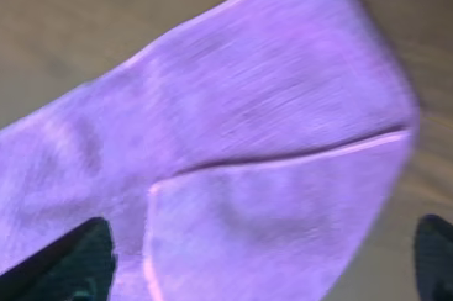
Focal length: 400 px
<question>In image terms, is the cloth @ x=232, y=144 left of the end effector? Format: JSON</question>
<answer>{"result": true}</answer>
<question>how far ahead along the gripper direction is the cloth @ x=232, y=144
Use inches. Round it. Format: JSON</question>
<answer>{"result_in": 6}</answer>
